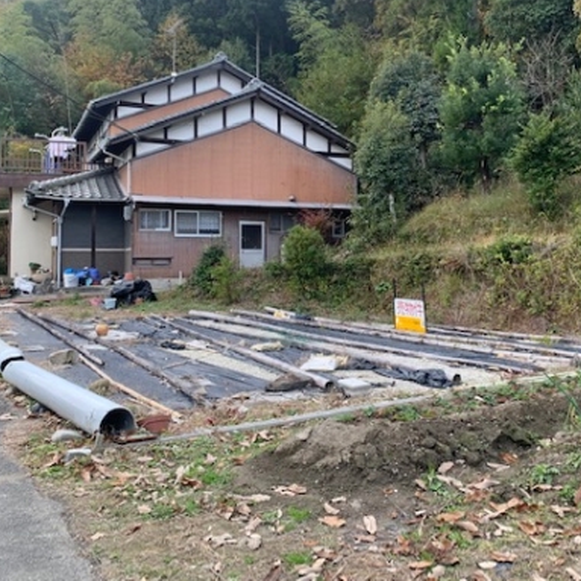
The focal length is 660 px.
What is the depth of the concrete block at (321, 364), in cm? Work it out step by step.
Opposite edges: (302, 364), (337, 366)
Actual span ~ 37.4 cm
Span in pixels = sqrt((337 - 302)**2 + (366 - 364)**2) = 35 px
Distance = focal length * actual span / span in pixels = 660 * 37.4 / 35 = 705.3 cm
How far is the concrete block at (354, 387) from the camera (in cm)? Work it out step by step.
Opposite edges: (338, 388), (371, 384)
Actual span ~ 28.8 cm
Span in pixels = sqrt((371 - 338)**2 + (388 - 384)**2) = 33 px
Distance = focal length * actual span / span in pixels = 660 * 28.8 / 33 = 576.0 cm
